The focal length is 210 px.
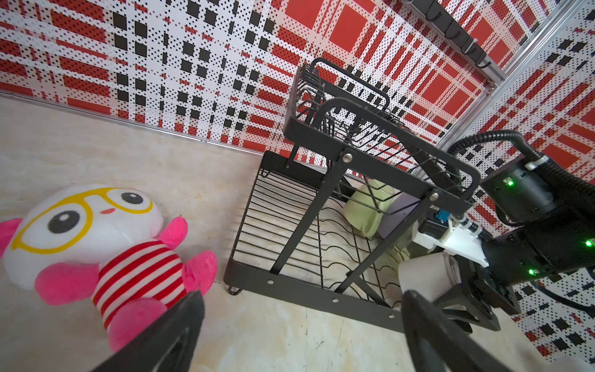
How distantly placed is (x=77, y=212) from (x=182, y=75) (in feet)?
1.18

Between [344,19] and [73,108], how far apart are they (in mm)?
596

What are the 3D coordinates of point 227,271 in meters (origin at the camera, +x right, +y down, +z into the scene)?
(-0.093, 0.104, 0.266)

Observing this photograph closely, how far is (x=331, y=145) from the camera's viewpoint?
0.17 metres

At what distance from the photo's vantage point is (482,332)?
0.46 metres

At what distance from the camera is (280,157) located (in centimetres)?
49.1

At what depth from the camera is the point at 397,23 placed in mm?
500

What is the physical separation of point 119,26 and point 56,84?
170 mm

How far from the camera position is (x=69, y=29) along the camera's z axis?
361 millimetres

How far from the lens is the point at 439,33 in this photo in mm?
511

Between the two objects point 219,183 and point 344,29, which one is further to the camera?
point 344,29

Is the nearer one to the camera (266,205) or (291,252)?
(291,252)

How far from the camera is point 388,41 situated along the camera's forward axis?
1.717 ft

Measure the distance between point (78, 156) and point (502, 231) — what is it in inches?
40.96

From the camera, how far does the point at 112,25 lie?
0.37 m

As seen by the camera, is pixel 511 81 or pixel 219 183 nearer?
pixel 219 183

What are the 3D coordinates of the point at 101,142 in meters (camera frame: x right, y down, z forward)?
(-0.357, -0.069, 0.373)

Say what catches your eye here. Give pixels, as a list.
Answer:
- pale green mug (367,209)
